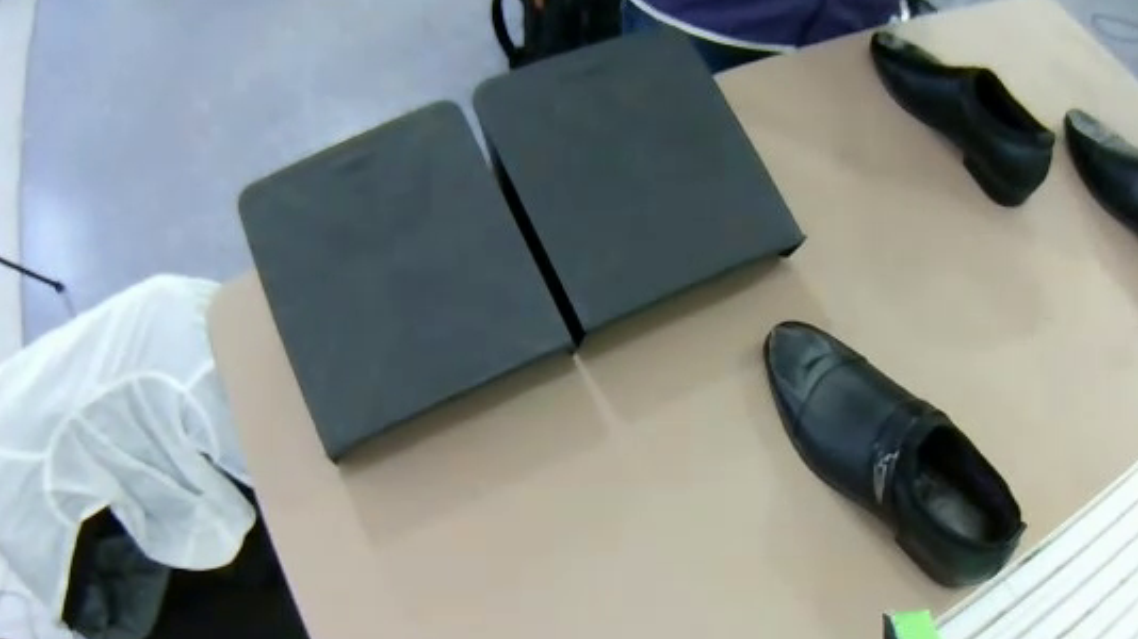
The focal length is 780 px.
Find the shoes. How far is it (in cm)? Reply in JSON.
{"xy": [891, 448], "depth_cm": 56.2}
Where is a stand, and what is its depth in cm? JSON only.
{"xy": [518, 228], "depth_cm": 63.5}
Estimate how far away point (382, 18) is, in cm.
213.2
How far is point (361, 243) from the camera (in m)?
0.584
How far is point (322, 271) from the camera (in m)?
0.575
